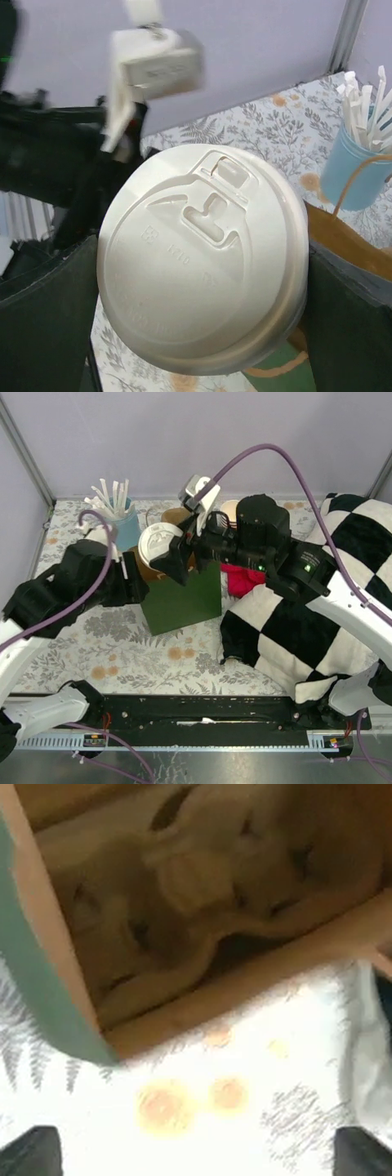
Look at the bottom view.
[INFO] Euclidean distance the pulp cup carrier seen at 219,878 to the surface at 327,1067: 14 cm
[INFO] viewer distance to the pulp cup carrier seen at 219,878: 42 cm
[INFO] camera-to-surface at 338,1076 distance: 47 cm
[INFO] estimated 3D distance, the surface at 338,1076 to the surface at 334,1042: 2 cm
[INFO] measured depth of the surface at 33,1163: 12 cm
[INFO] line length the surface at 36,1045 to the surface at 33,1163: 30 cm
